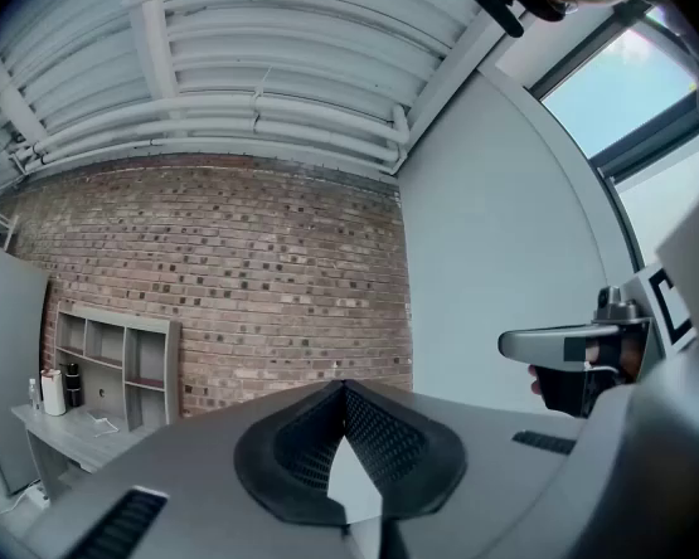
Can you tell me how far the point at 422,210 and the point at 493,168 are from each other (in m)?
0.541

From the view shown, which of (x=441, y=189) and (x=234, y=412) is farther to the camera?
(x=441, y=189)

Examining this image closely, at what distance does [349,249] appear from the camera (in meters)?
1.207

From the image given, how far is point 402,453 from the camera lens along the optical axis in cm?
5.2

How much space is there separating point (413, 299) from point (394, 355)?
397mm

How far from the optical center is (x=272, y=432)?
0.155 ft

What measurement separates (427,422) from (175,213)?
4.703ft

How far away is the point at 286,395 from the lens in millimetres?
79

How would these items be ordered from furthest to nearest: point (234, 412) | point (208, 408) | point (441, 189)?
1. point (441, 189)
2. point (208, 408)
3. point (234, 412)

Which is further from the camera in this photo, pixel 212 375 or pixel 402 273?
pixel 402 273

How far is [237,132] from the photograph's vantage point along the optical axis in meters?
0.968

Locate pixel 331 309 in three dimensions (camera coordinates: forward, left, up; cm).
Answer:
(106.2, 10.0, -16.8)

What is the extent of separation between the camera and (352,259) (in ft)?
3.912

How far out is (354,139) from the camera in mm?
1102

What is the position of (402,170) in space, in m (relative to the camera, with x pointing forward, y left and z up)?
(1.524, -0.462, 0.953)

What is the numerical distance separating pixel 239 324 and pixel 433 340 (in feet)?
3.555

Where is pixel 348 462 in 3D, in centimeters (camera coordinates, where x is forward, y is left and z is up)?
(60.7, -0.2, -78.0)

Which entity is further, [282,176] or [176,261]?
[282,176]

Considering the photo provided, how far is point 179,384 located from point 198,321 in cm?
34.7

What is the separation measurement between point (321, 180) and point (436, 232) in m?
0.867

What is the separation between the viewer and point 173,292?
78.1 centimetres

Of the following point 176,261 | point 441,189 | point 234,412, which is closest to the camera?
point 234,412

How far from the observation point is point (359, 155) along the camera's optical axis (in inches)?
49.63
